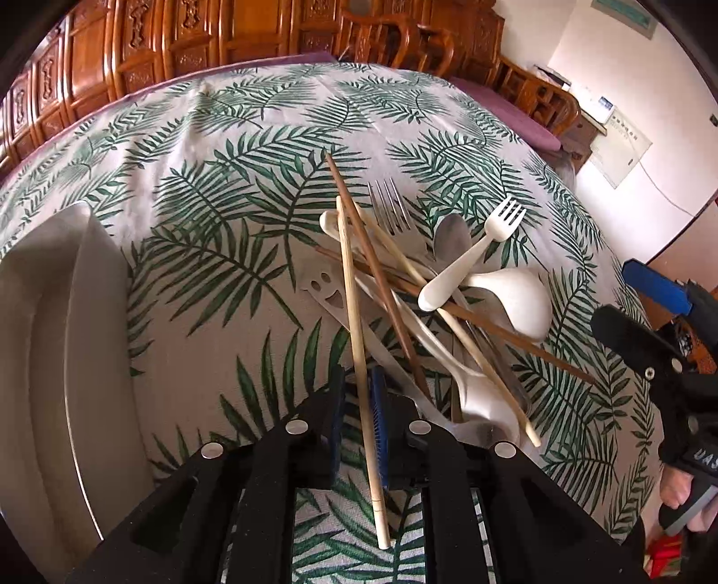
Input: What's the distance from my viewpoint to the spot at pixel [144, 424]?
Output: As far as I can tell, the spot at pixel [144, 424] is 3.8 in from the camera.
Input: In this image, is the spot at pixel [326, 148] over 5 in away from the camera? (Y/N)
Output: Y
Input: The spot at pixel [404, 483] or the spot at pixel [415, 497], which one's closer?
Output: Between the spot at pixel [404, 483] and the spot at pixel [415, 497], the nearer to the camera turns out to be the spot at pixel [404, 483].
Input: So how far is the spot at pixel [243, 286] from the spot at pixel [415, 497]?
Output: Straight-line distance, the spot at pixel [243, 286] to the spot at pixel [415, 497]: 5.5 in.
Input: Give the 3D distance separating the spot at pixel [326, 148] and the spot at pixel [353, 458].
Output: A straight line from the spot at pixel [326, 148] to the spot at pixel [353, 458] would be 9.2 in long.
